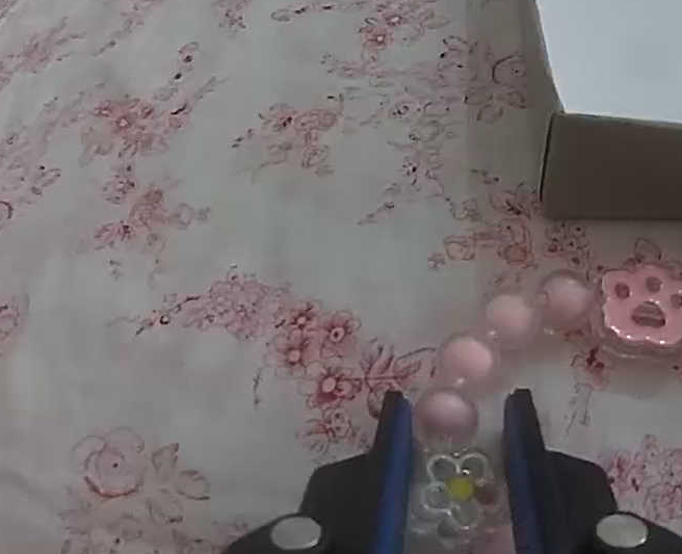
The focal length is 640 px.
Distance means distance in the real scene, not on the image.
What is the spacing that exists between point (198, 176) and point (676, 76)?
0.485ft

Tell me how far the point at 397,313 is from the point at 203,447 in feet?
0.174

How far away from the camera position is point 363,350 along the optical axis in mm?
141

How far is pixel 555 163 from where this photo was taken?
13.3 cm

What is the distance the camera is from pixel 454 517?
0.380 ft

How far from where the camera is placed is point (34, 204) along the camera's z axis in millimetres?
184

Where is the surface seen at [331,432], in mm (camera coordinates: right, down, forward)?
(-3, 33, 132)

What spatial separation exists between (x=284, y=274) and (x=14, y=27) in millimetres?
204

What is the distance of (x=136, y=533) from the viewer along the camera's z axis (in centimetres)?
12.6

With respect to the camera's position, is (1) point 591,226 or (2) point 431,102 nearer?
(1) point 591,226

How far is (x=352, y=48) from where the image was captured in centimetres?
19.9

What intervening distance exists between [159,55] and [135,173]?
0.057 metres

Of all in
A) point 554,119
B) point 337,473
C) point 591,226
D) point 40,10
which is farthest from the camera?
point 40,10

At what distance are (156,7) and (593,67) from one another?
16.9 cm

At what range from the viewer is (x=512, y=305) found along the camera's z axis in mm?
135

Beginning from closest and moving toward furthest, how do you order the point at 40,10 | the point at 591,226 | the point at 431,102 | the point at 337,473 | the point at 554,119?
the point at 337,473 < the point at 554,119 < the point at 591,226 < the point at 431,102 < the point at 40,10

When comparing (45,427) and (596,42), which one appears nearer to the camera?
(45,427)

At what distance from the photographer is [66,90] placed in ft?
0.702

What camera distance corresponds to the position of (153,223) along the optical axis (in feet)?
0.560

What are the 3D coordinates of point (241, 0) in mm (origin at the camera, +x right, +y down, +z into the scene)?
(-41, -104, 225)

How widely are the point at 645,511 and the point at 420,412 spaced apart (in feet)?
0.166

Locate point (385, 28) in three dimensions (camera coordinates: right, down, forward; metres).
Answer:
(0.013, -0.083, 0.203)
